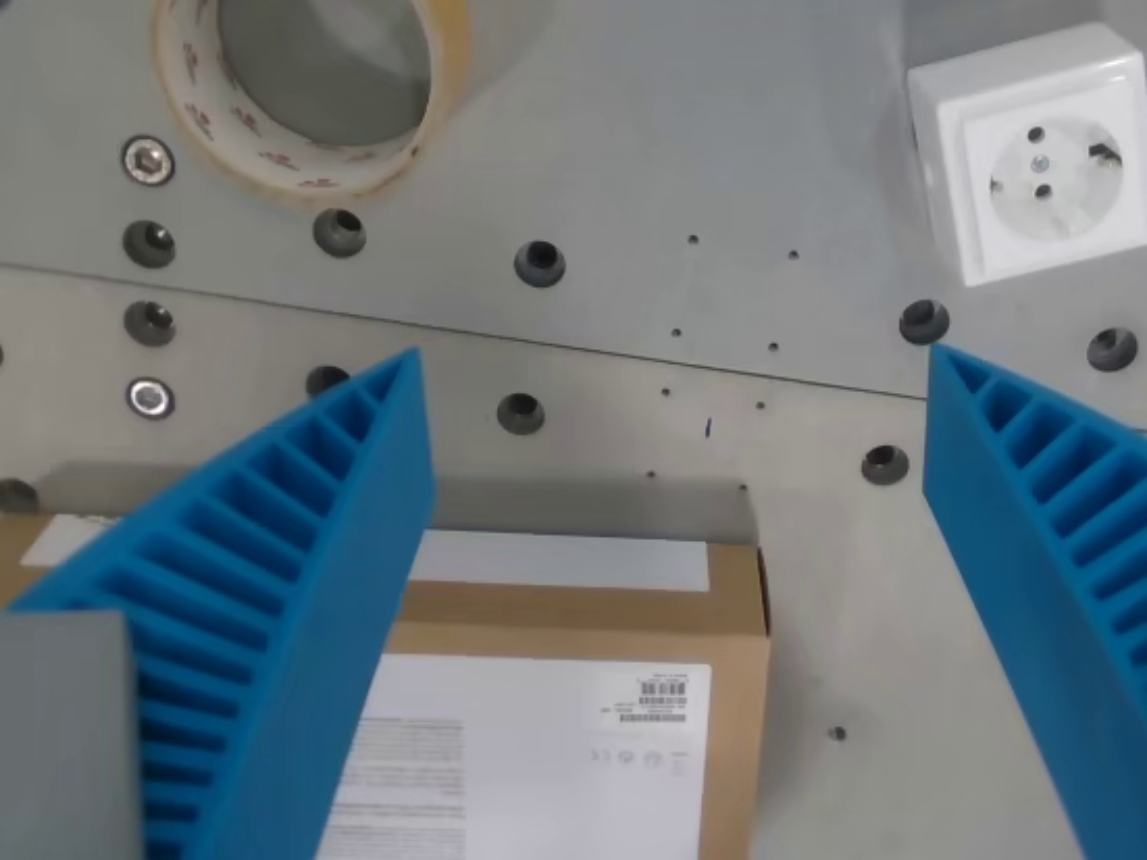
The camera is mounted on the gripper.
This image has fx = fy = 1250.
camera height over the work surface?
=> 0.420 metres.
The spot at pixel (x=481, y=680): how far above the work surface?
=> 0.063 metres.
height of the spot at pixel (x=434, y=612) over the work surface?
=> 0.055 metres.
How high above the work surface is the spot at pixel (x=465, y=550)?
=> 0.017 metres.
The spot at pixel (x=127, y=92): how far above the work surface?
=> 0.000 metres.
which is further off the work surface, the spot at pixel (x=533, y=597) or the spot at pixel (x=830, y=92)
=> The spot at pixel (x=533, y=597).
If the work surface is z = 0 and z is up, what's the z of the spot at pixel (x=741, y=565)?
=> 0.020 metres.
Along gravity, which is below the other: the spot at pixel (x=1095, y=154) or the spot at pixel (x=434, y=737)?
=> The spot at pixel (x=1095, y=154).
